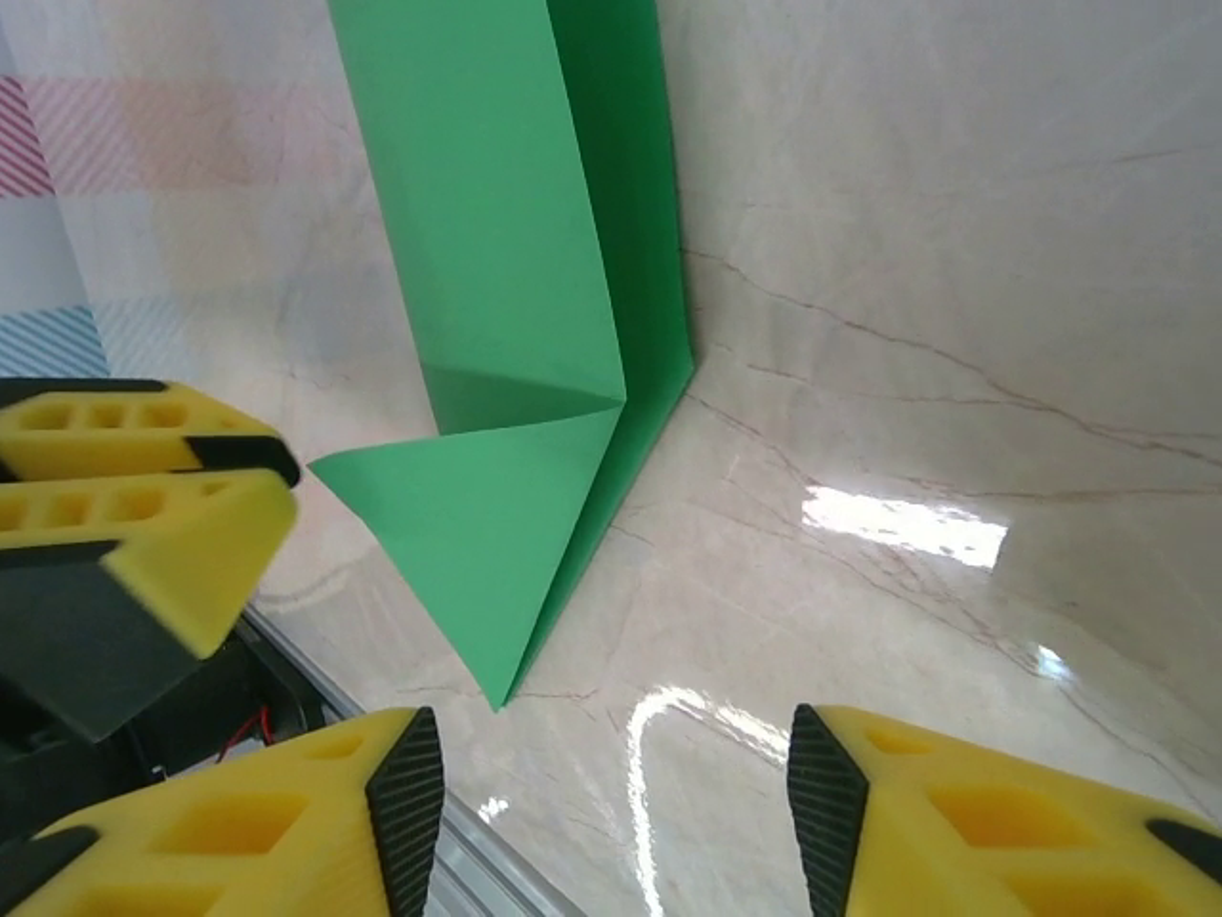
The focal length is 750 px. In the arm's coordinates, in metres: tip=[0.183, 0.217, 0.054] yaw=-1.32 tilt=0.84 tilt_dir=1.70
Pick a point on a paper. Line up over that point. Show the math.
Paper: at (506, 230)
Spot straight below the gripper: (823, 606)
Gap right in the image ≈ -0.071 m
Gap up in the image ≈ 0.056 m
Image right, in the arm's axes = (cos(yaw), sin(yaw)) = (cos(-1.32), sin(-1.32)) = (0.248, -0.969)
Image up, in the arm's axes = (-sin(yaw), cos(yaw)) = (0.969, 0.248)
Move = gap right × image right + gap up × image up = -0.071 × (0.248, -0.969) + 0.056 × (0.969, 0.248) = (0.037, 0.083) m
Goal = tip + move = (0.183, 0.217) + (0.037, 0.083) = (0.220, 0.300) m
Distance to move = √(0.037² + 0.083²) = 0.091 m
Lined up already (within 0.02 m)? 0.091 ≥ 0.02, so no
